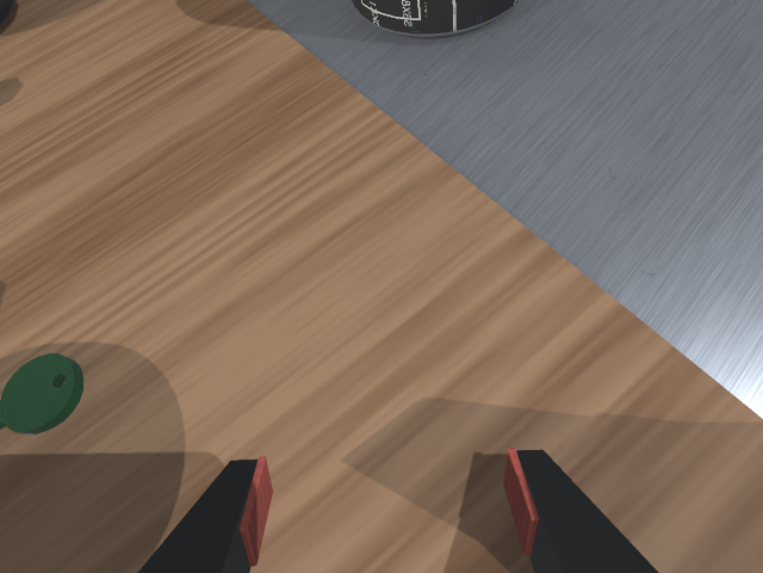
By how much, and which way, is the key at <22, 404> off to the side of the gripper?
Answer: Left: 9.9 centimetres
Compute the distance along the gripper's forward axis from the finger tips to the key at <22, 404>.
Answer: 2.9 centimetres
How far is pixel <488, 266> laterally from where the fingertips are?
Answer: Right: 2.9 centimetres
How much farther forward along the gripper's axis is pixel <662, 256> than the fingertips?
Answer: 4.1 centimetres
Is the gap between the fingertips and pixel <587, 2> smaller than 40 centimetres?
Answer: Yes
